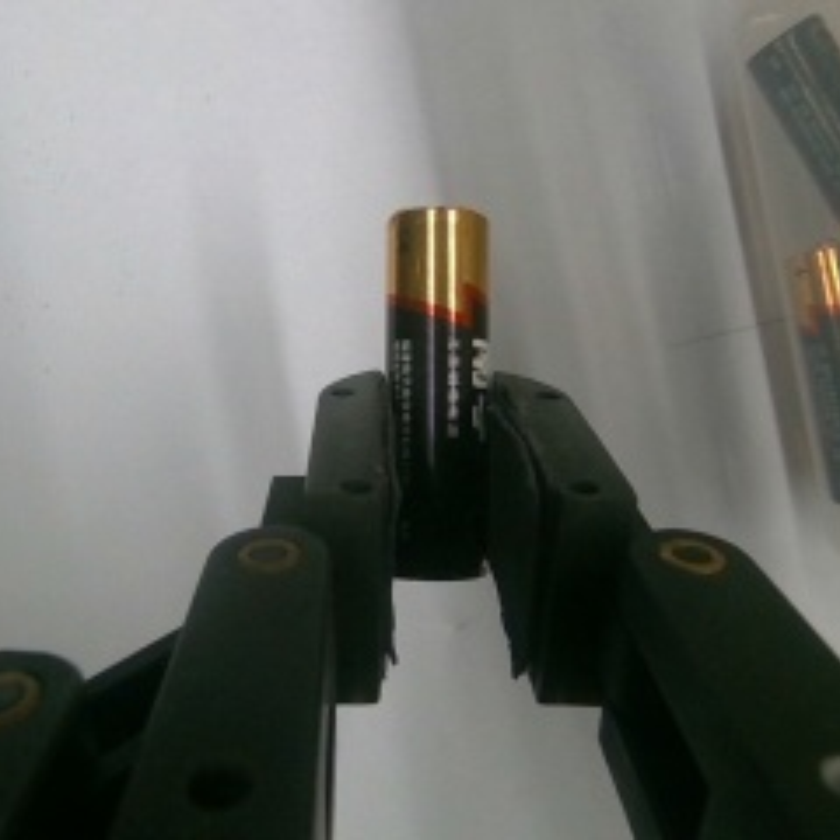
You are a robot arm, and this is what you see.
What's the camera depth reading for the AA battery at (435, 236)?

roughly 8.6 cm

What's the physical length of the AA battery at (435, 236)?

roughly 4.5 cm

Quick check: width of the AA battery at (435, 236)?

roughly 1.1 cm

